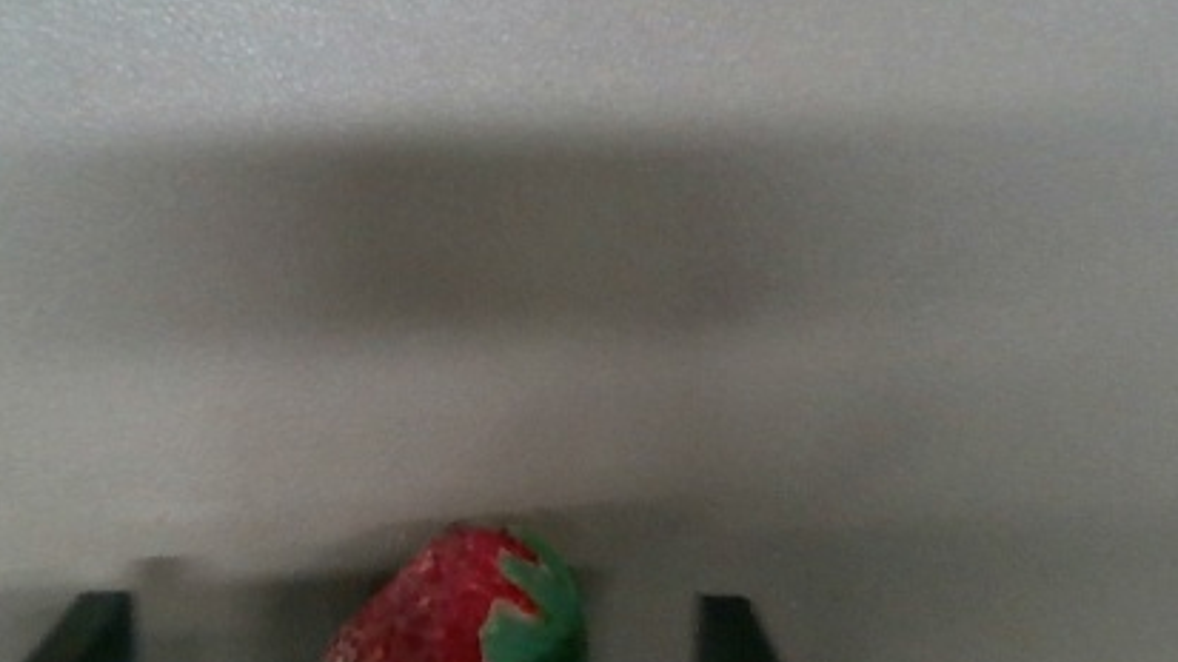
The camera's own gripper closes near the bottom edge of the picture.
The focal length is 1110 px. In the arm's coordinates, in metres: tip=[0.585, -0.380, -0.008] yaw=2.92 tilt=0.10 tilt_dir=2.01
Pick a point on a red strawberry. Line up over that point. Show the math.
Red strawberry: at (466, 652)
Spot straight below the gripper: (415, 633)
Error right in the picture ≈ 0.006 m
Error up in the picture ≈ 0.013 m
Picture right, in the arm's axes = (cos(yaw), sin(yaw)) = (cos(2.92), sin(2.92)) = (-0.976, 0.220)
Picture up, in the arm's axes = (-sin(yaw), cos(yaw)) = (-0.220, -0.976)
Move = error right × picture right + error up × picture up = 0.006 × (-0.976, 0.220) + 0.013 × (-0.220, -0.976) = (-0.009, -0.011) m
New position = tip + move = (0.585, -0.380) + (-0.009, -0.011) = (0.576, -0.391) m
Distance to move = √((-0.009)² + (-0.011)²) = 0.014 m
Lined up already (within 0.02 m)? 0.014 < 0.02, so yes
